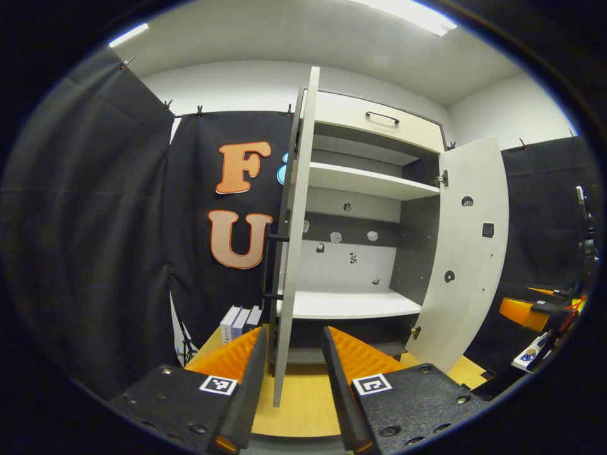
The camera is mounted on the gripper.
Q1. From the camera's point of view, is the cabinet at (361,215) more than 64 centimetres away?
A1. yes

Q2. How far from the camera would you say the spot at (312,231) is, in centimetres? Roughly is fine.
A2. Maybe 81 centimetres.

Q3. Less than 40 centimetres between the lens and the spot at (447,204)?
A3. no

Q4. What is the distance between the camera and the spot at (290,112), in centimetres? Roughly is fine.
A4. The camera is 101 centimetres from the spot at (290,112).

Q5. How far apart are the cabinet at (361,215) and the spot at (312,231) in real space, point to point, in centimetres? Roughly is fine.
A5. 23 centimetres

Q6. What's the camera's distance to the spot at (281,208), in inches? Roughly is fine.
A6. That's 20 inches.

